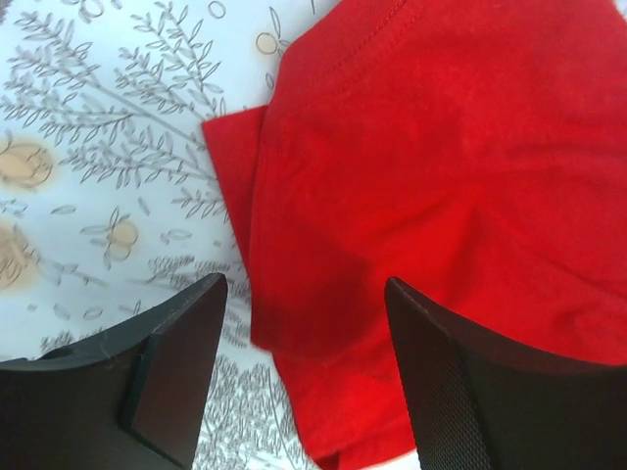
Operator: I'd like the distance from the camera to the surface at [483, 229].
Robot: 17.3 centimetres
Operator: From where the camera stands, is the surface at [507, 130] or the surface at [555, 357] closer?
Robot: the surface at [555, 357]
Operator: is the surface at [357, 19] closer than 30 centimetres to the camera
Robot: yep
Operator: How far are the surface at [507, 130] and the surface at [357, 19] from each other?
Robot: 8.0 centimetres
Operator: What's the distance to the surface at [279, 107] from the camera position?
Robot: 15.2 centimetres
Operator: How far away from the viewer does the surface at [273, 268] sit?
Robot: 16.5 centimetres
